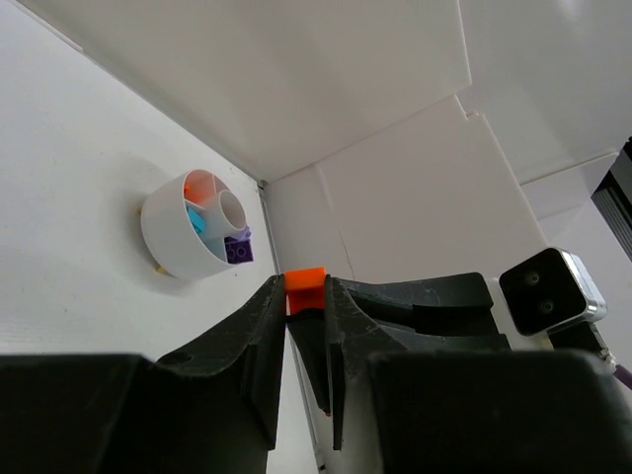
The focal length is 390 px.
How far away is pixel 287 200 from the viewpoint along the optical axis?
100.9 cm

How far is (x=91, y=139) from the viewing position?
0.509m

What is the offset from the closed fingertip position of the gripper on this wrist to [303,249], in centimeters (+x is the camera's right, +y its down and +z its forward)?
(-3.1, 0.0, 80.3)

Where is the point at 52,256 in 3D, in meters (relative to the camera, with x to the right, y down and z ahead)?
(-0.279, 0.014, 0.401)

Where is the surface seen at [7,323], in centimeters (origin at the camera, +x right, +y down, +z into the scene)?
(-27.6, 7.2, 33.9)

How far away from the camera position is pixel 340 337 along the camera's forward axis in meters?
0.086

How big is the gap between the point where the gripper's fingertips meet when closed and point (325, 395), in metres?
0.065

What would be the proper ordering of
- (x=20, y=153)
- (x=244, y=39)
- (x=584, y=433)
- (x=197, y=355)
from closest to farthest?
(x=584, y=433)
(x=197, y=355)
(x=20, y=153)
(x=244, y=39)

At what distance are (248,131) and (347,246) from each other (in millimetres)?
341

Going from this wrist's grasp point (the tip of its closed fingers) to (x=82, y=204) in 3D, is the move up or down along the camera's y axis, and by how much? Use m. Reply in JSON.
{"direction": "up", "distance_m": 0.061}

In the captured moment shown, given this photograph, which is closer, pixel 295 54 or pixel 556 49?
pixel 295 54

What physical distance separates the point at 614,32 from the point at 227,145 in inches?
35.12

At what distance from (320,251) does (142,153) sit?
1.523 ft

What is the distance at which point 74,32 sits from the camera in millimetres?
558

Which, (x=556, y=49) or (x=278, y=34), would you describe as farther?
(x=556, y=49)

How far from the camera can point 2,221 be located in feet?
1.202

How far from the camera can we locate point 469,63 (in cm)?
83.9

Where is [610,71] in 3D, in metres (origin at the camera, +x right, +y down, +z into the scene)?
(0.730, -0.428, 0.957)

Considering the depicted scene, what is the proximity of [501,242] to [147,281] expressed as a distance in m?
0.656

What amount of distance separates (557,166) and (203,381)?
160.3cm

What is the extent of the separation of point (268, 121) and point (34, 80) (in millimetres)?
443

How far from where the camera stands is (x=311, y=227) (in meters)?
0.961

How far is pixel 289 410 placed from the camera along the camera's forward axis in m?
0.711

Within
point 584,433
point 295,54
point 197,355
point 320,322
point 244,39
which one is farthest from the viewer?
point 295,54

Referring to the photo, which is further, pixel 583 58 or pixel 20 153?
pixel 583 58

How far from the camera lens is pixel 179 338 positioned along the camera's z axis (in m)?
0.524

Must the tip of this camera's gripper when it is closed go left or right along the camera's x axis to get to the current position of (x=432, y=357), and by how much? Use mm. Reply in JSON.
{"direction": "right", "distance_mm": 16}
